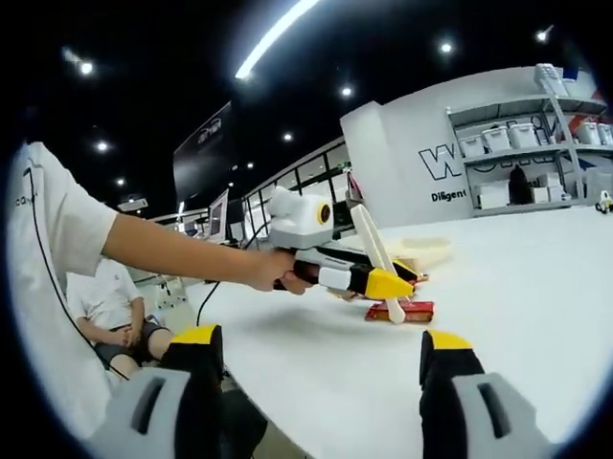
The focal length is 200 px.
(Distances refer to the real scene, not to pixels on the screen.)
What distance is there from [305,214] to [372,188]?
2.70 m

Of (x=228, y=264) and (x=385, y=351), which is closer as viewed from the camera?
(x=385, y=351)

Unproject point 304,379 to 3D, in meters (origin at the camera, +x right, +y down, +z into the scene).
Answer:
(-0.013, 0.120, 0.143)

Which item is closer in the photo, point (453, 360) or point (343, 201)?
point (453, 360)

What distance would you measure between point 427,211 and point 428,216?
0.07 meters

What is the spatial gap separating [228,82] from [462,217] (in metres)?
3.41

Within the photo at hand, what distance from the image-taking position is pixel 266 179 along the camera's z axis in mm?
5151

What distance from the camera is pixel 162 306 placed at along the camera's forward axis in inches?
105.88

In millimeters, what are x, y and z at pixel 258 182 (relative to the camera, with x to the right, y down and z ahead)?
(-1674, -1597, 5245)

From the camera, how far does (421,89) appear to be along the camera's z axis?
2.02 m

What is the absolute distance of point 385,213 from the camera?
2664 mm

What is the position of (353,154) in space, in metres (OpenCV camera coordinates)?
(0.527, -1.282, 2.802)

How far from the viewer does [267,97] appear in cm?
225.9

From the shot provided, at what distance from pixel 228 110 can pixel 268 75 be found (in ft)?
6.04

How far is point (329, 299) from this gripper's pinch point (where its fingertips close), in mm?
199

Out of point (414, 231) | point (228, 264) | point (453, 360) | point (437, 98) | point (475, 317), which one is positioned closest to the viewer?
point (453, 360)

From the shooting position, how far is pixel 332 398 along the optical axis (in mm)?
116

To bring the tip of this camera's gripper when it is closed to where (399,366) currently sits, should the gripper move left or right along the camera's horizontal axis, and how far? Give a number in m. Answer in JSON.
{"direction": "right", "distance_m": 0.056}

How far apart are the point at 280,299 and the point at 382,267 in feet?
0.75

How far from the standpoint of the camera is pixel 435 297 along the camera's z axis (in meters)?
0.23

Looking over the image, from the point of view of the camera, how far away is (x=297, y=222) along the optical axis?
226 mm

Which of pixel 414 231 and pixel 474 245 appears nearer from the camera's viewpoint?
pixel 474 245

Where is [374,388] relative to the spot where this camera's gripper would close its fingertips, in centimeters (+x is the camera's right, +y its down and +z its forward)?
(3.1, 5.6, -1.1)

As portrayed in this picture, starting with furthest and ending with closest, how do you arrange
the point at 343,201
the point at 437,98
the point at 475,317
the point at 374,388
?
the point at 343,201 → the point at 437,98 → the point at 475,317 → the point at 374,388

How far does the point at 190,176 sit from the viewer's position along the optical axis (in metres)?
0.88

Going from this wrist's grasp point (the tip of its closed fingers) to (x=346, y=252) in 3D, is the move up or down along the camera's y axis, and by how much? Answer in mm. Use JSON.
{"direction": "up", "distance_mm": 39}

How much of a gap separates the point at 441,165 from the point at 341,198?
6.784ft
